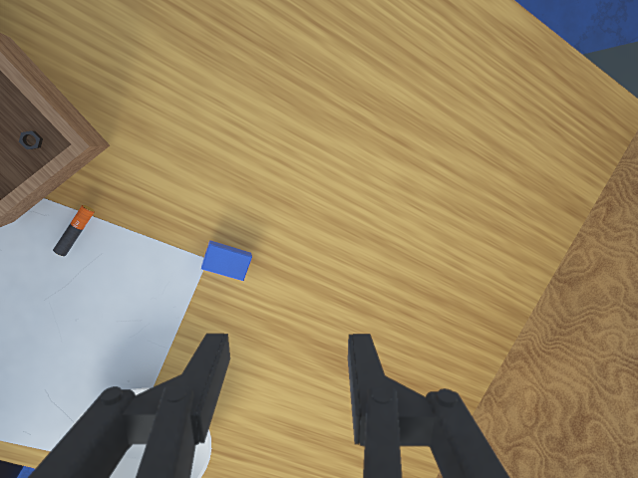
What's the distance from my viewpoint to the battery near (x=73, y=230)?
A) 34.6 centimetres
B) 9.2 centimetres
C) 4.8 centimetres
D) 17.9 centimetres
A
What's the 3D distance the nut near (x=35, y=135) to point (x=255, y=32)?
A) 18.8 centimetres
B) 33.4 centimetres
A
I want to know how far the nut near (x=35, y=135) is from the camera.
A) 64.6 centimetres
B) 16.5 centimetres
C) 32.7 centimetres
C
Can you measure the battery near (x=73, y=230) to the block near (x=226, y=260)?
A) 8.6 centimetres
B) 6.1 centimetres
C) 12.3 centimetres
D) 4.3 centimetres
C
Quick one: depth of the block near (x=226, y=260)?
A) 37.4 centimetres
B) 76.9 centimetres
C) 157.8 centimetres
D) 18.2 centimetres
A
